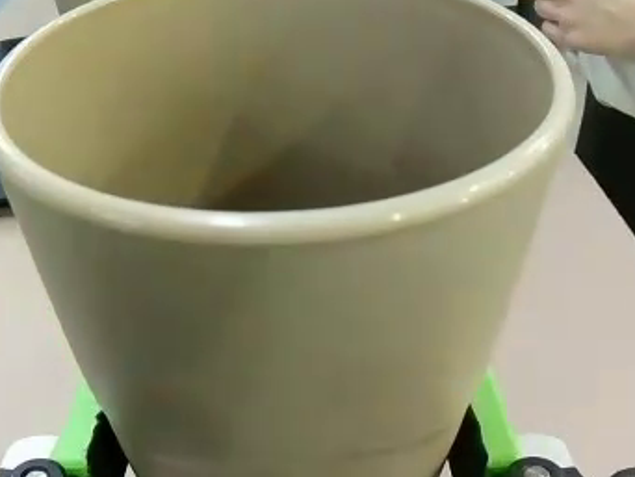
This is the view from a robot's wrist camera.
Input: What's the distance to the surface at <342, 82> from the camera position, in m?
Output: approximately 0.122 m
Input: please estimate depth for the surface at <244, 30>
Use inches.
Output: approximately 4.6 in
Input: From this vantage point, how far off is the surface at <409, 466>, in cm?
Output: approximately 9.8 cm
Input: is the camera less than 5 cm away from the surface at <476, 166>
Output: no
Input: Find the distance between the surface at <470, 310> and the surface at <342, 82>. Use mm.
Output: approximately 60 mm
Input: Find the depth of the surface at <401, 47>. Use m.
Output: approximately 0.113 m
